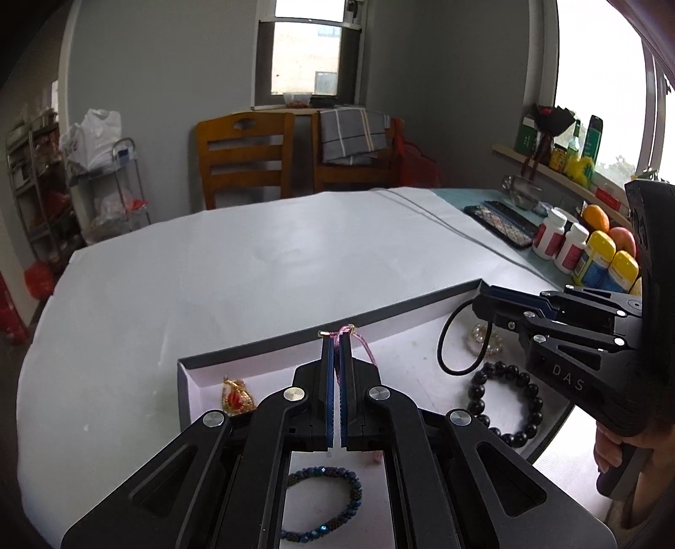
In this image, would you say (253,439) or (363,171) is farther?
(363,171)

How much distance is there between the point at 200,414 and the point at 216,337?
0.265ft

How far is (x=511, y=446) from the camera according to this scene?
13.7cm

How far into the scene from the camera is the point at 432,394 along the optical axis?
0.186 m

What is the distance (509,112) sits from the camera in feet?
2.247

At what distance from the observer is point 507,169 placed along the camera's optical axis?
2.607 feet

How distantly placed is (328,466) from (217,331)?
15.7 centimetres

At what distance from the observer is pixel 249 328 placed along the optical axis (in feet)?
0.763

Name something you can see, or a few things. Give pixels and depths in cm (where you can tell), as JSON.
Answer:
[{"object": "pink cord bracelet", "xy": [363, 344]}, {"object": "blue bead bracelet", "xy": [325, 503]}, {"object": "black bead bracelet", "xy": [506, 406]}, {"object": "shallow grey box", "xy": [380, 313], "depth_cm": 20.8}]

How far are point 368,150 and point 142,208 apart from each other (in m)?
0.979

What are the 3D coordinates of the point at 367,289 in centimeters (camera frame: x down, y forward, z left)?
(1.1, 28.7, -3.3)

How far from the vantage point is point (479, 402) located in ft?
0.544

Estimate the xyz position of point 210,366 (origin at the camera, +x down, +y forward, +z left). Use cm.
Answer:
(6.3, 16.5, 9.2)

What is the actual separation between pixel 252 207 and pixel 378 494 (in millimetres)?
443

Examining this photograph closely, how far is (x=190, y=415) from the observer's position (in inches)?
5.28

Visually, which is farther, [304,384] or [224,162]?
[224,162]

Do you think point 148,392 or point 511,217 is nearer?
point 148,392

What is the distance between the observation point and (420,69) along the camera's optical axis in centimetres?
93.8
